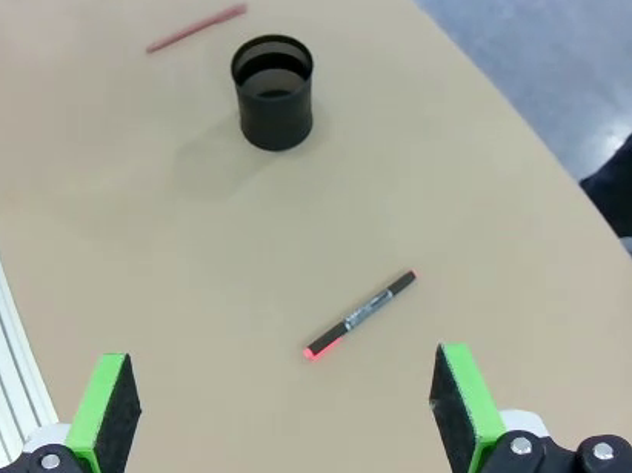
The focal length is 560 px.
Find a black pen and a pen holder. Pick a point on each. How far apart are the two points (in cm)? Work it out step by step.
Black pen: at (375, 304), depth ≈ 52.1 cm
Pen holder: at (269, 66), depth ≈ 59.2 cm
Offset across the image ≈ 26.5 cm
Depth offset = 59.2 - 52.1 = 7.1 cm
Total distance = sqrt(offset across the image^2 + depth offset^2) = sqrt(26.5^2 + 7.1^2) = 27.4 cm
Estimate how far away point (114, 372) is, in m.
0.127
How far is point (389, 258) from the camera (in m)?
0.550
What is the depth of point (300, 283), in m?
0.544
